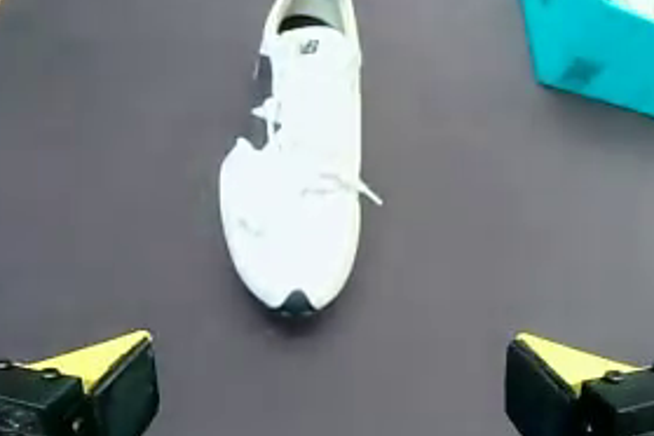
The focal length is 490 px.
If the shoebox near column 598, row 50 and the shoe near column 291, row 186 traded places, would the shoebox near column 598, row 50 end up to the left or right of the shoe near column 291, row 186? left
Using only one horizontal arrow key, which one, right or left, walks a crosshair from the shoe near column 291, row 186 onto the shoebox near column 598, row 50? right
